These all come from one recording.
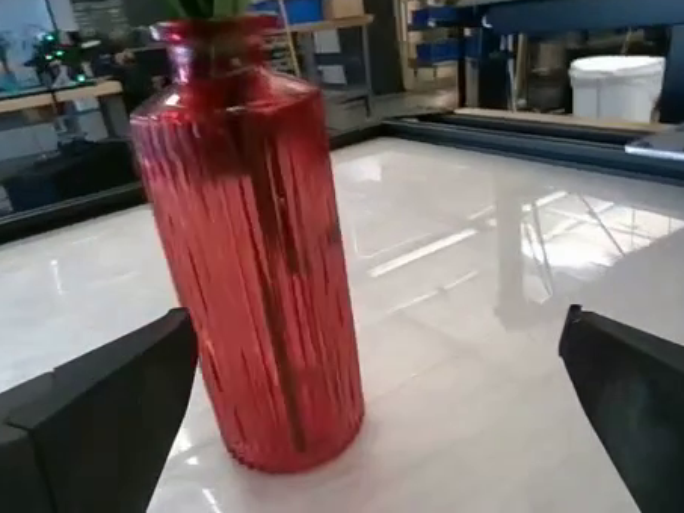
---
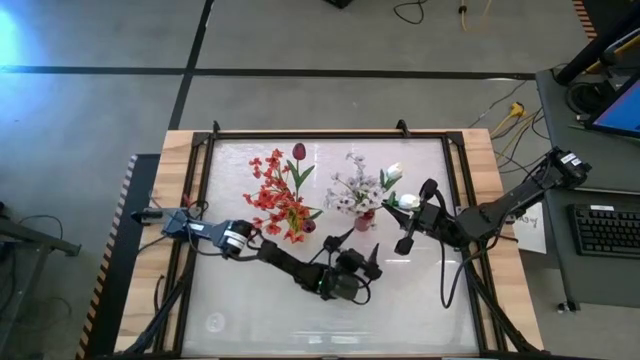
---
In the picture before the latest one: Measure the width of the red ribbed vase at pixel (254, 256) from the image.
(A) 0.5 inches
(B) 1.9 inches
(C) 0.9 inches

B

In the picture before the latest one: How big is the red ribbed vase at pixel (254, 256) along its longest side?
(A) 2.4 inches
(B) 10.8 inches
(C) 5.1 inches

C

